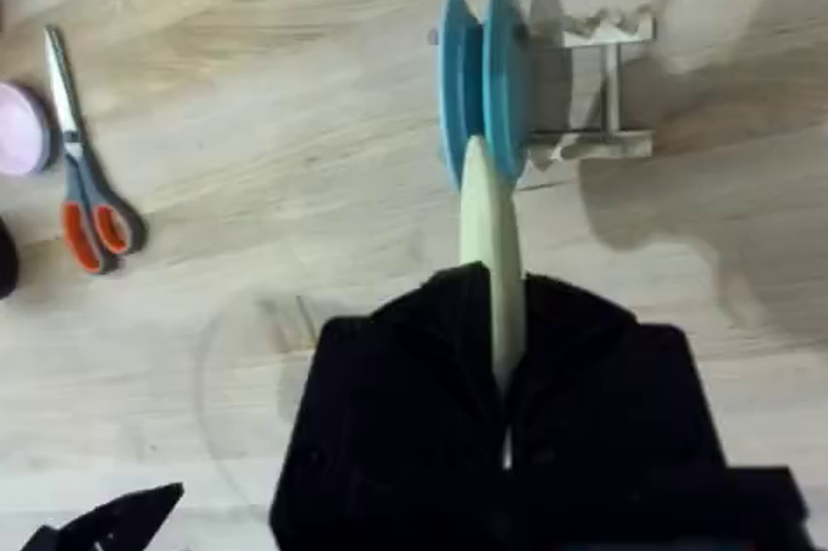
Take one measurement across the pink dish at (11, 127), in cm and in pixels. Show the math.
Actual size ≈ 8.0 cm
Opposite edges: (0, 81), (28, 174)
Apparent size = √((28 − 0)² + (174 − 81)²) = 97 px
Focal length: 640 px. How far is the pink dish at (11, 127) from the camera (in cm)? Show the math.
Depth = focal length × actual size / apparent size = 640 × 8.0 / 97 = 52.8 cm
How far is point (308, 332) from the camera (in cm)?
51.3
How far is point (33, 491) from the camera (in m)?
0.671
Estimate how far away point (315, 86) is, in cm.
46.2
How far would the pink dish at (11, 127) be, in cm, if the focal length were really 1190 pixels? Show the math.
Depth = focal length × actual size / apparent size = 1190 × 8.0 / 97 = 98.1 cm
